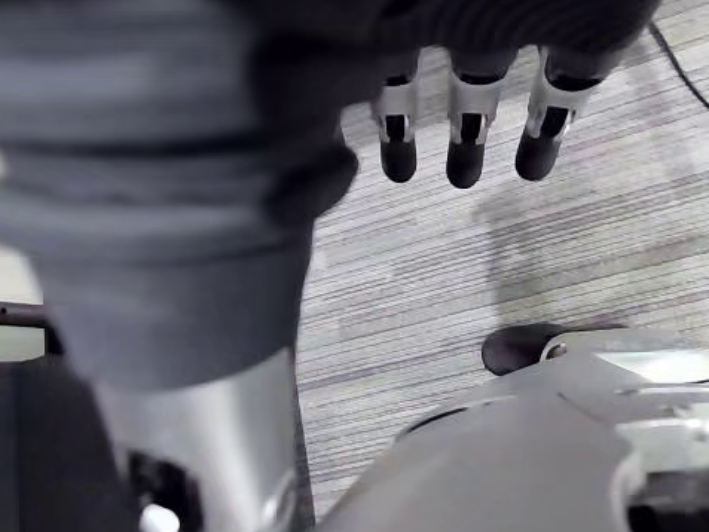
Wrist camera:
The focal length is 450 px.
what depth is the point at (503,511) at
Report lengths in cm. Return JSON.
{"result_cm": 8.3}
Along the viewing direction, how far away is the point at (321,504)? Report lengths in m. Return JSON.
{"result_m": 0.607}
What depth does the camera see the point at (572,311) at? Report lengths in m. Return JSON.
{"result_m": 0.548}
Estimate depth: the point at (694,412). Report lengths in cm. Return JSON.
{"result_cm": 13.9}
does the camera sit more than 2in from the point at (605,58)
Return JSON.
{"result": true}
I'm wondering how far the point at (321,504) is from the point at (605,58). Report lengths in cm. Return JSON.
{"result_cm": 63.0}
